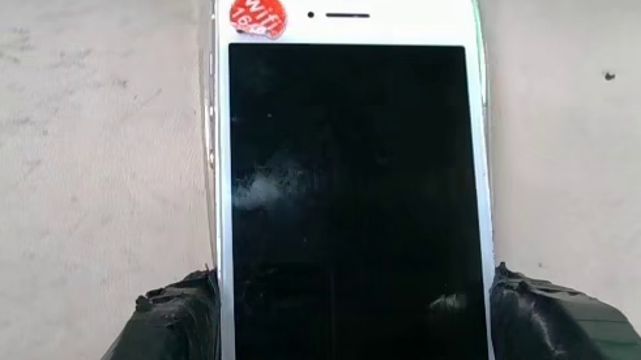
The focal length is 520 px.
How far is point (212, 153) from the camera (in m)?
0.113
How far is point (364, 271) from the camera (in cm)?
10.0
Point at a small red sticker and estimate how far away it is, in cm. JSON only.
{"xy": [259, 15], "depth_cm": 10.8}
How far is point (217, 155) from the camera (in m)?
0.103
